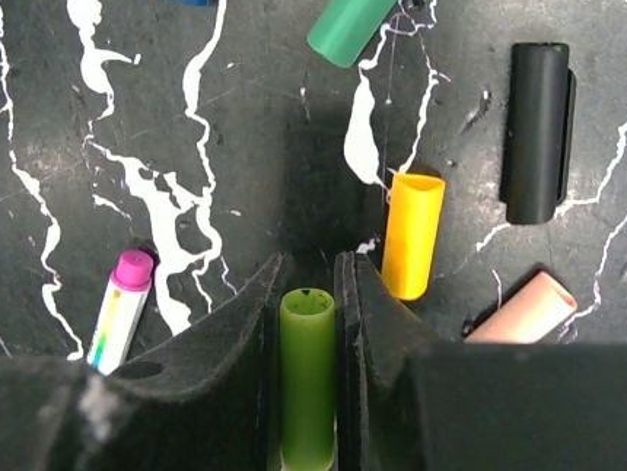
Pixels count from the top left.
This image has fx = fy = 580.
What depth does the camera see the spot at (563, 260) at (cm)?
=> 14.6 centimeters
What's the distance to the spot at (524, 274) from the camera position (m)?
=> 0.150 meters
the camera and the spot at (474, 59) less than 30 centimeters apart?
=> Yes
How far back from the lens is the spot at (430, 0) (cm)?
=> 12.5 centimeters
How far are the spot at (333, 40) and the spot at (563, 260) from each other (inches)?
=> 3.2 inches
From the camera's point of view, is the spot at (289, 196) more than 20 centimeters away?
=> No
